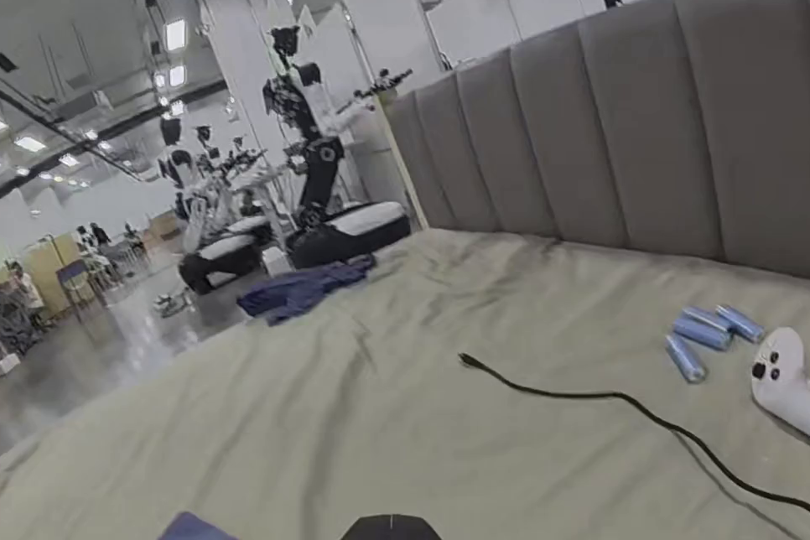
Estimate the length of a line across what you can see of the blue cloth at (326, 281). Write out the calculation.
Actual size ≈ 30.5 cm
Opposite edges: (246, 310), (372, 266)
Size in pixels = √((372 − 246)² + (310 − 266)²) = 133 px
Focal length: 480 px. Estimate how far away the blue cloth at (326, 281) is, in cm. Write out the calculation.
Distance from the camera = focal length × actual size / size in pixels = 480 × 30.5 / 133 = 110.1 cm
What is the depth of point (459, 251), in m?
0.91
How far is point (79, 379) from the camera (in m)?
3.32
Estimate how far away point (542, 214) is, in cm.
78.8
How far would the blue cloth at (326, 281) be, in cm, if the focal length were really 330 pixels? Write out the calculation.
Distance from the camera = focal length × actual size / size in pixels = 330 × 30.5 / 133 = 75.7 cm
